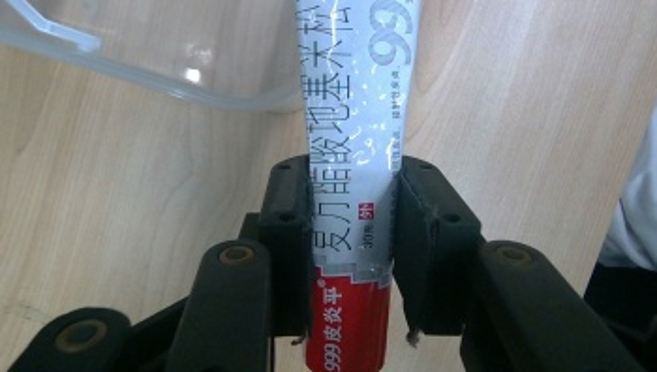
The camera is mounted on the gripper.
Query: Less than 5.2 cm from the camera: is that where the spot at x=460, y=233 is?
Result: No
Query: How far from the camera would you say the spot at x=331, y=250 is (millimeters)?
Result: 94 mm
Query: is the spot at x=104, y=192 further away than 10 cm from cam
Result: Yes
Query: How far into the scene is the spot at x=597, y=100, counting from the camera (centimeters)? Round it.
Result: 23 cm
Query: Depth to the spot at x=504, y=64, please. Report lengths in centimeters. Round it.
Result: 23 cm
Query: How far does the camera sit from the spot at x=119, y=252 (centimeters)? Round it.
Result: 25 cm
